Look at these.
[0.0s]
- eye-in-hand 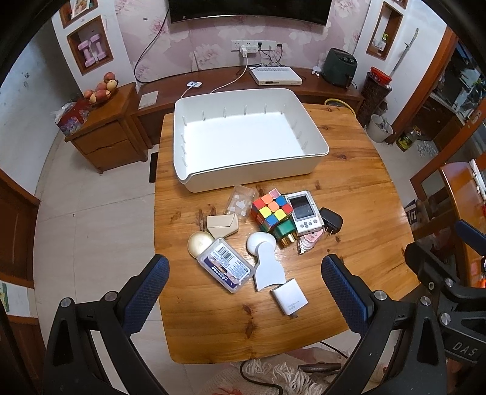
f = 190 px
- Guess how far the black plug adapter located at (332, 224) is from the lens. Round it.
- about 13 inches
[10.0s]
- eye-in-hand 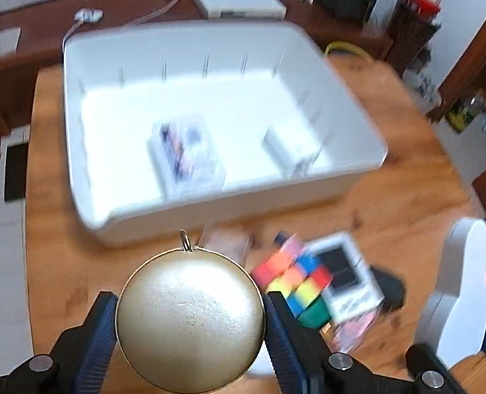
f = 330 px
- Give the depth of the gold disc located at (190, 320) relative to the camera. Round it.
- about 3 inches
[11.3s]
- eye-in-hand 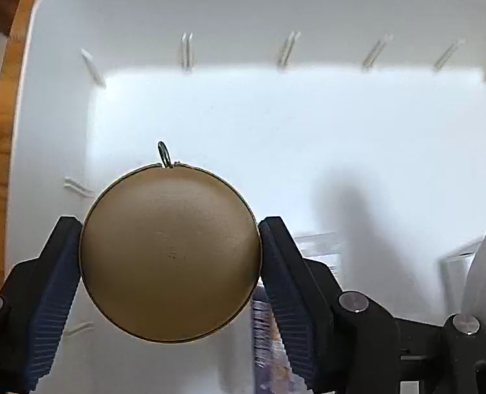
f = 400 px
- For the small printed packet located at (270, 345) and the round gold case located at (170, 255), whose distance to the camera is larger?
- the small printed packet
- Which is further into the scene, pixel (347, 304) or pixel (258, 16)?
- pixel (258, 16)
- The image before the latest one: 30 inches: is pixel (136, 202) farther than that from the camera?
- no
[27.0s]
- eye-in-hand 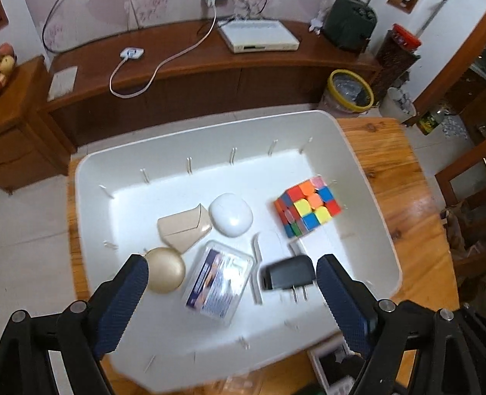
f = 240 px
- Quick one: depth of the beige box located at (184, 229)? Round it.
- about 10 inches
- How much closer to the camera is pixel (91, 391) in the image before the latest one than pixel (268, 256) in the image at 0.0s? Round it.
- 5 inches
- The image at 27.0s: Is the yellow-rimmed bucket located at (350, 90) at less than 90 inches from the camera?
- yes
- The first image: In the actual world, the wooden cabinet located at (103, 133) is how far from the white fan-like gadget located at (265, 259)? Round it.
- about 45 inches
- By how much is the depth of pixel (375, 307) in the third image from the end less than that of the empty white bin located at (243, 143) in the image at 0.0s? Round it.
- 6 inches
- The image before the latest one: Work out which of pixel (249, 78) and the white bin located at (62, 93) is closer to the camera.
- the white bin located at (62, 93)
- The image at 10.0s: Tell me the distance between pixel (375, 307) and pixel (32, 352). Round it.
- about 35 inches
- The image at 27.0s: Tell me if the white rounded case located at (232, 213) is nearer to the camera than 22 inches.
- yes
